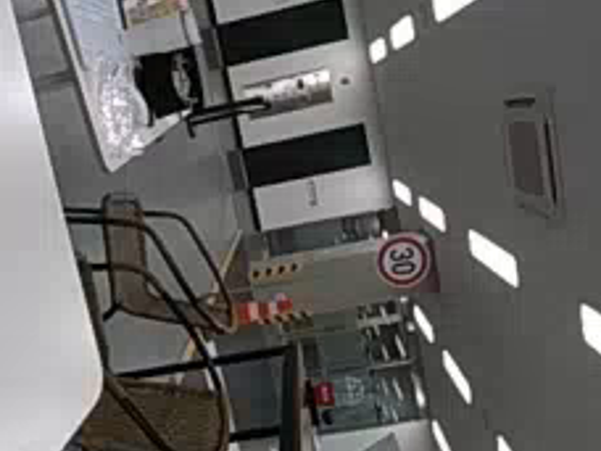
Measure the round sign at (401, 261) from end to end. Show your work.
Real size ~ 44.8 cm
Endpoints: (378, 261), (430, 261)
Apparent size = 430 - 378 = 52 px
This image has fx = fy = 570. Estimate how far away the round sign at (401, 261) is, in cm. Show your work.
Distance = focal length * real size / apparent size = 570 * 44.8 / 52 = 491.1 cm
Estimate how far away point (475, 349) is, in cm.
657.8
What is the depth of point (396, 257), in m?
4.832
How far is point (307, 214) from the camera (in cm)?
1050.5
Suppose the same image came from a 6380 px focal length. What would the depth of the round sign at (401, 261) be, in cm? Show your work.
Distance = focal length * real size / apparent size = 6380 * 44.8 / 52 = 5496.6 cm
